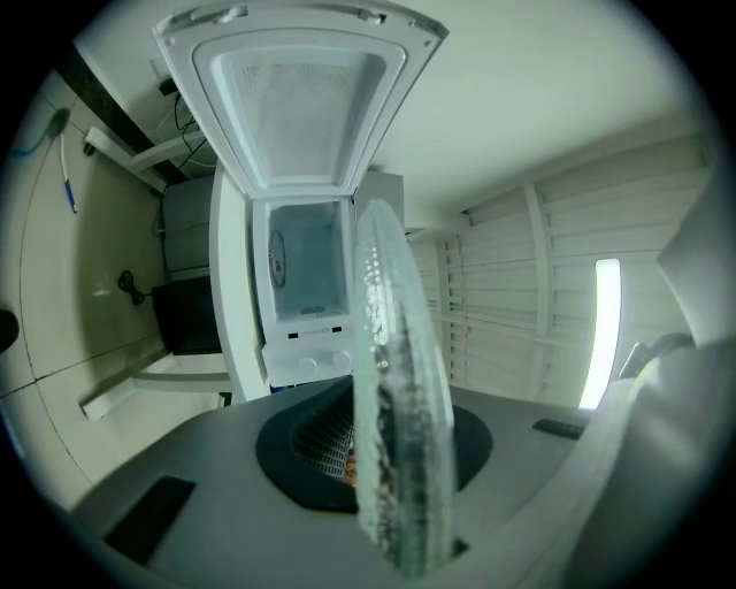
Operator: Quick sanity check: the spot at x=343, y=438 more than 20cm out from the camera? Write 1 for yes and 0 for no.
Robot: 0
Operator: What's the distance from my viewpoint to the spot at x=258, y=379? Measure in cm.
Robot: About 32cm
Operator: The spot at x=409, y=232 is how far from the camera? Measure in cm.
Robot: About 204cm
